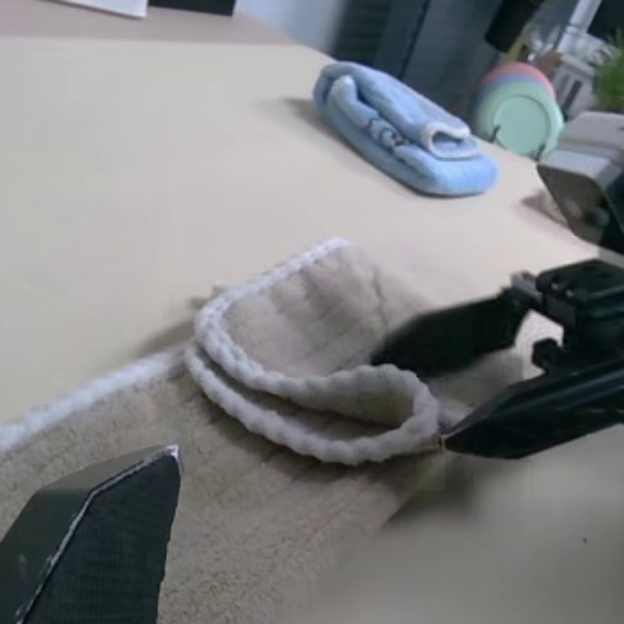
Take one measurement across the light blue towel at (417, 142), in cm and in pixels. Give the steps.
Physical size ≈ 18.4 cm
Edges: (319, 79), (489, 189)
Size in the image = sqrt((489 - 319)^2 + (189 - 79)^2) = 202 px
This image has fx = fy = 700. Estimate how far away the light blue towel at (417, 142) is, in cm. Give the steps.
Depth = focal length * physical size / size in the image = 700 * 18.4 / 202 = 63.8 cm
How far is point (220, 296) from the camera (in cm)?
28.1
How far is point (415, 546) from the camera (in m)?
0.25
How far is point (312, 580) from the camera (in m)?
0.22
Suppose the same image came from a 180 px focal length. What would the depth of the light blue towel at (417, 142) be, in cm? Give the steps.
Depth = focal length * physical size / size in the image = 180 * 18.4 / 202 = 16.4 cm
